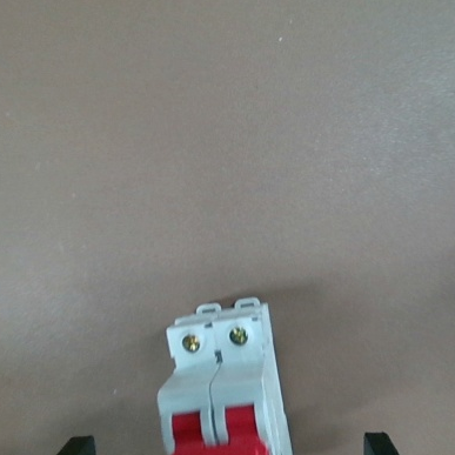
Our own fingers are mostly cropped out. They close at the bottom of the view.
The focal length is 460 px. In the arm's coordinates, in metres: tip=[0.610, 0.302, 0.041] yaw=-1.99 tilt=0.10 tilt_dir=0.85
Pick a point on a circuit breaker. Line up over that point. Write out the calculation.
Circuit breaker: pixel (225, 422)
Where the gripper would land: (230, 442)
Gap right in the picture ~ 0.002 m
Gap up in the picture ~ 0.015 m
Picture right, in the arm's axes = (cos(yaw), sin(yaw)) = (cos(-1.99), sin(-1.99)) = (-0.407, -0.913)
Picture up, in the arm's axes = (-sin(yaw), cos(yaw)) = (0.913, -0.407)
Move = gap right * picture right + gap up * picture up = 0.002 * (-0.407, -0.913) + 0.015 * (0.913, -0.407) = (0.013, -0.008) m
Target = tip + move = (0.610, 0.302) + (0.013, -0.008) = (0.623, 0.294) m
Length of the move = sqrt(0.013**2 + (-0.008)**2) = 0.015 m
Lined up before the move (within 0.02 m)? 0.015 < 0.02, so yes
